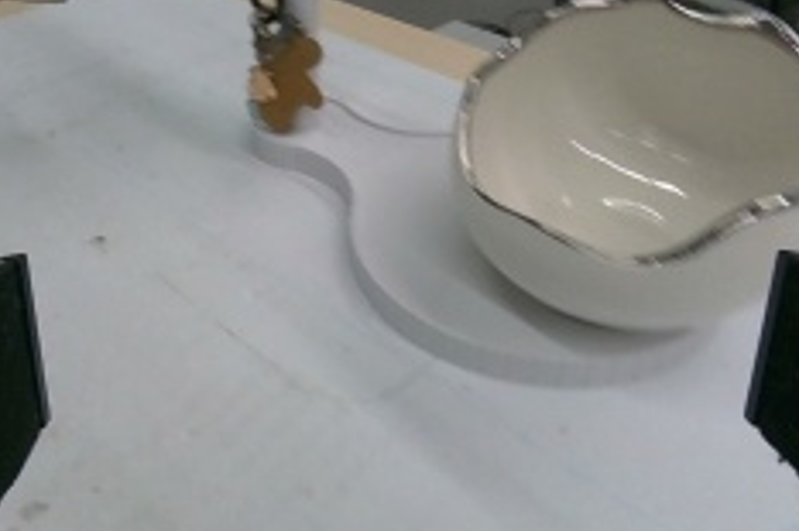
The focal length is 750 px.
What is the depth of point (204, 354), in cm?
30.1
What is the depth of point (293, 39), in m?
0.36
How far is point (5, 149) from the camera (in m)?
0.43
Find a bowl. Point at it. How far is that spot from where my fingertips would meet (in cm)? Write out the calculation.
Where the fingertips would meet: pixel (373, 296), depth ≈ 11.2 cm
Bowl: pixel (649, 166), depth ≈ 31.7 cm
Ahead = object depth - fingertip depth = 31.7 - 11.2 = 20.5 cm
Right of the fingertips ≈ 13.4 cm
Down from the fingertips ≈ -4.3 cm
Total distance = √(ahead² + right² + down²) = √(20.5² + 13.4² + (-4.3)²) = 24.9 cm
